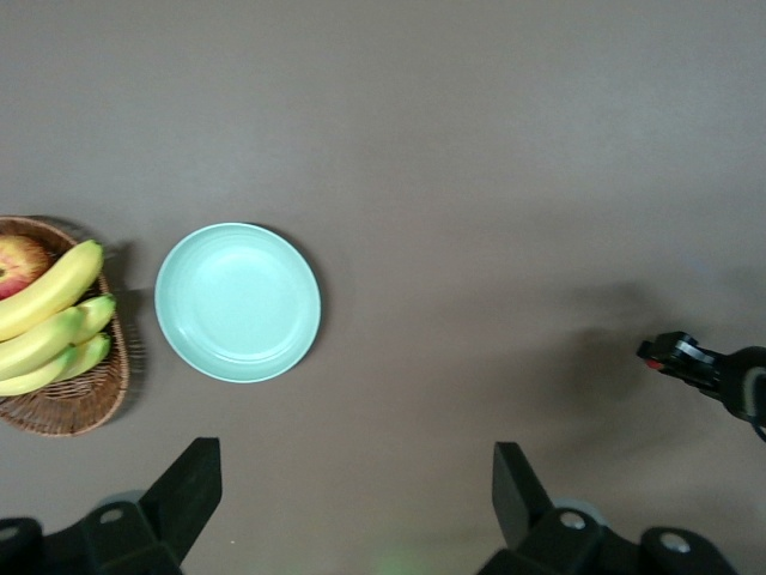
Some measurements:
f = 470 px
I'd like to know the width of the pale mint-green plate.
199 mm

